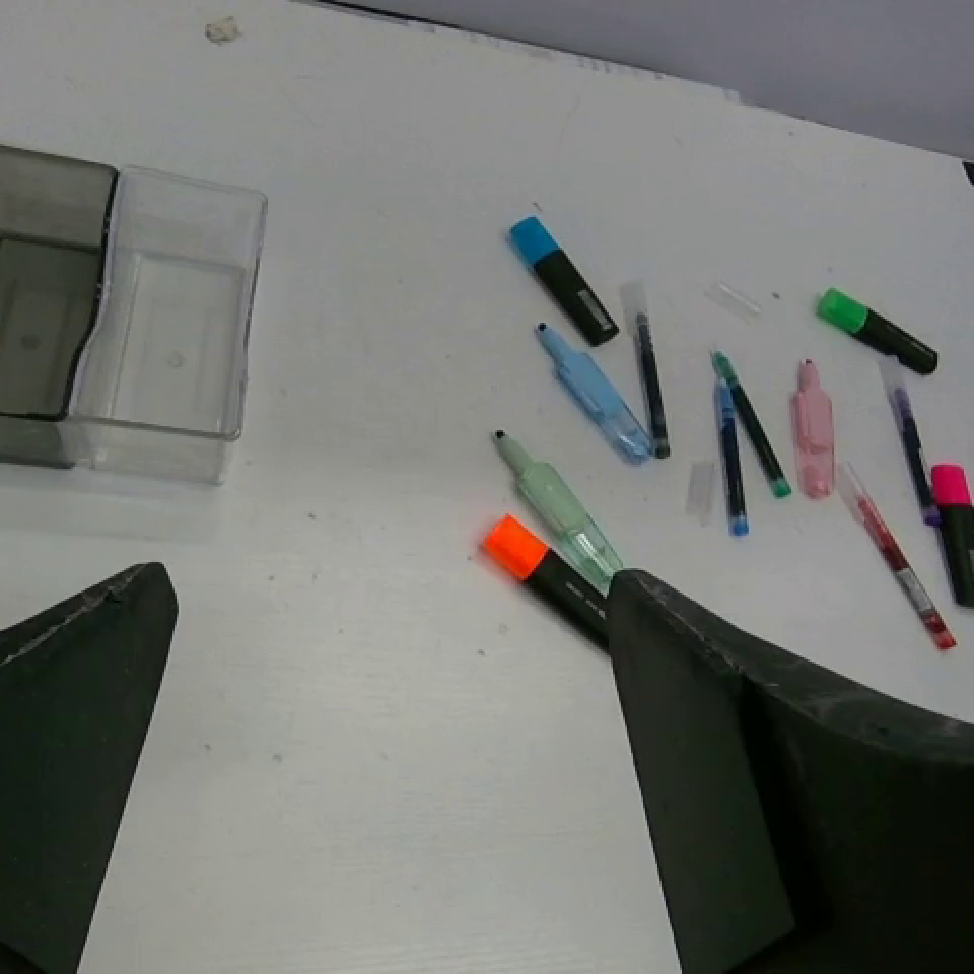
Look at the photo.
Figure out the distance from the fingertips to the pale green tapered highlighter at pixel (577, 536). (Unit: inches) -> I'd put it at 13.7 in.
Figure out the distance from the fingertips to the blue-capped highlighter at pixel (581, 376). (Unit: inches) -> I'd put it at 16.1 in.
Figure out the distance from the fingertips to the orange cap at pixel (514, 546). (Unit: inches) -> I'd put it at 12.5 in.
